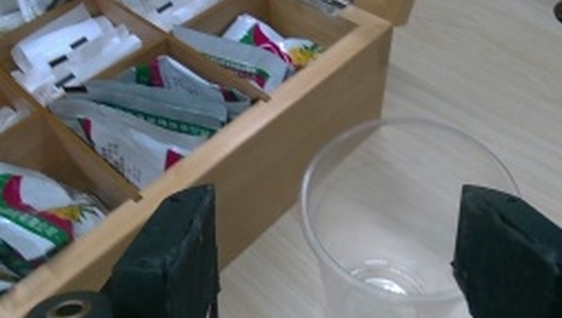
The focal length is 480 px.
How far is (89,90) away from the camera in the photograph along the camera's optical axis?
21.4cm

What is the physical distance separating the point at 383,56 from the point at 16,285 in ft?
0.64

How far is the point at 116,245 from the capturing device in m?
0.17

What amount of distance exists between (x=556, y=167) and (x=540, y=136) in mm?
24

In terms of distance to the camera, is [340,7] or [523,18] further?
[523,18]

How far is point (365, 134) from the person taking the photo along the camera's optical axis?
0.18 m

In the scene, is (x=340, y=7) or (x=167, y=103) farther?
(x=340, y=7)

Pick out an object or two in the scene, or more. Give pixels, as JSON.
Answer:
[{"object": "clear plastic cup", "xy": [396, 239]}]

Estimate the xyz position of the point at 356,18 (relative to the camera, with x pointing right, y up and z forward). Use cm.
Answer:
(3.9, 7.1, 24.9)

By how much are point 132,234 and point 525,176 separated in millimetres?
217

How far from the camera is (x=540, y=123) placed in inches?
11.66

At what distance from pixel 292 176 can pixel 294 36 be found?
8.7 cm

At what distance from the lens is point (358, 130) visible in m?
0.17

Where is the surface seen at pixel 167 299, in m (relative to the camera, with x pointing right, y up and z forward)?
(-0.016, -0.020, 0.068)

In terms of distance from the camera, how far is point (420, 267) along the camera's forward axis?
0.755ft

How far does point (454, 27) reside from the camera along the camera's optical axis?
35.9 centimetres

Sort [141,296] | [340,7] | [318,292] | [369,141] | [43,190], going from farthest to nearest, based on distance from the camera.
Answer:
[340,7], [318,292], [43,190], [369,141], [141,296]

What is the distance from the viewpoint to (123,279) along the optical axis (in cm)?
6.8
